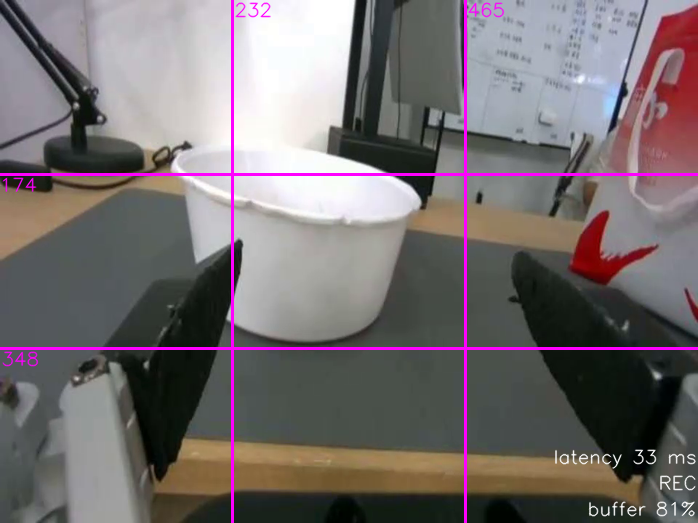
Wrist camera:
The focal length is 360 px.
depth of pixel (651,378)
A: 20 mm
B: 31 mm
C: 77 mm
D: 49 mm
C: 77 mm
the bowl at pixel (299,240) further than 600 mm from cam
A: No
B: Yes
A: No
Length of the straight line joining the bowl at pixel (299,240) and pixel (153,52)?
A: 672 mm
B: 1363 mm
A: 672 mm
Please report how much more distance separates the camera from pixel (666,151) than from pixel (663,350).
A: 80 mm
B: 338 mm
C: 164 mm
B: 338 mm
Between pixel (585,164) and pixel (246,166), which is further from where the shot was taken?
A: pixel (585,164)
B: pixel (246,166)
A: pixel (585,164)
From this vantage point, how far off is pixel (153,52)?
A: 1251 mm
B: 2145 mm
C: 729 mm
C: 729 mm
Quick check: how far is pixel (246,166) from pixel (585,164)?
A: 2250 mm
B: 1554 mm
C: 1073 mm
A: 2250 mm
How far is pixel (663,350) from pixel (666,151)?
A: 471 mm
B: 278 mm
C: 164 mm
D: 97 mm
A: 471 mm
